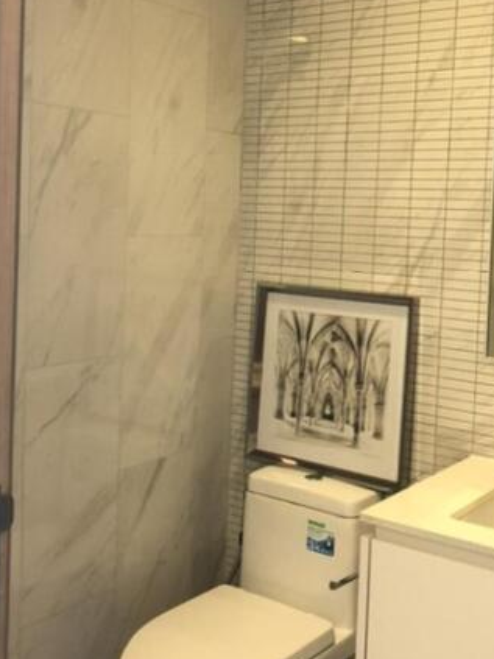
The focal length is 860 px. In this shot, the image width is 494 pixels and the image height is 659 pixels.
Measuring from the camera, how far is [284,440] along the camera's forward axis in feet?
8.09

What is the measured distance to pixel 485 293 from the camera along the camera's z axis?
6.89 feet

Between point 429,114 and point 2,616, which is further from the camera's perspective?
point 429,114

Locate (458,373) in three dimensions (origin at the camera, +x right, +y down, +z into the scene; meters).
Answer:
(0.53, 0.11, 2.17)

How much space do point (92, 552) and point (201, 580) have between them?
19.8 inches

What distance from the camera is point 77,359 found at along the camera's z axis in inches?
81.5

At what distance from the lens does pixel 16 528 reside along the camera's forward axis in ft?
6.50

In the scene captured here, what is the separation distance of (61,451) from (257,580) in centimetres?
67

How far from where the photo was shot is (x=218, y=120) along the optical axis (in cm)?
242

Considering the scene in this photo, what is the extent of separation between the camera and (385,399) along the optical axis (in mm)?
2255

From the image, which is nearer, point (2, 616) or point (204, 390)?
point (2, 616)

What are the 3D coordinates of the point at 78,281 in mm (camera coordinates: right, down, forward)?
(-400, -116, 2049)

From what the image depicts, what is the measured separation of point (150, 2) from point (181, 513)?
1.39 metres

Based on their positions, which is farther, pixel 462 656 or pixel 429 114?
pixel 429 114

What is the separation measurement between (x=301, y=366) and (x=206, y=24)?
995mm

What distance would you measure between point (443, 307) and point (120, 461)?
0.91 meters

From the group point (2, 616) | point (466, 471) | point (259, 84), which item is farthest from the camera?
point (259, 84)

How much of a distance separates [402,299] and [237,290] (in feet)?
1.84

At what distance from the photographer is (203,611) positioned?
86.1 inches

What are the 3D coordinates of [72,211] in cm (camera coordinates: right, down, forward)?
(-41, -28, 201)

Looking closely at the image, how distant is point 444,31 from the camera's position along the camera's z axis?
2.10 m

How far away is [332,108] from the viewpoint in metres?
2.33

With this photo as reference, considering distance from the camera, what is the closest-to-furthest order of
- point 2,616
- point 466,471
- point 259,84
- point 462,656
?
point 2,616 → point 462,656 → point 466,471 → point 259,84
